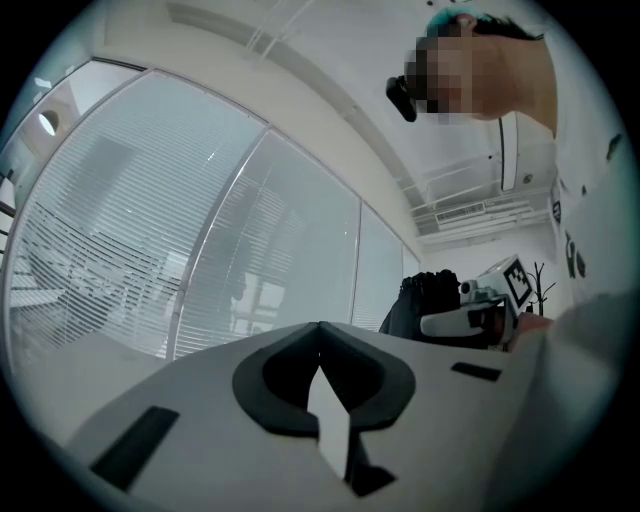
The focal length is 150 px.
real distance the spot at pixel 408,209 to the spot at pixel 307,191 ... 2.67 m
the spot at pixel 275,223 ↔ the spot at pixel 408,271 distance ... 2.20 m
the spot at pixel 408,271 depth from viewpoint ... 2.21 m
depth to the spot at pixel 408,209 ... 2.84 m
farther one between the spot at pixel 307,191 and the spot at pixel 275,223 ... The spot at pixel 307,191
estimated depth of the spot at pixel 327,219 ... 1.16 m
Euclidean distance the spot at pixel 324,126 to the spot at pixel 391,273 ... 1.90 m
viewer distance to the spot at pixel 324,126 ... 1.39 m
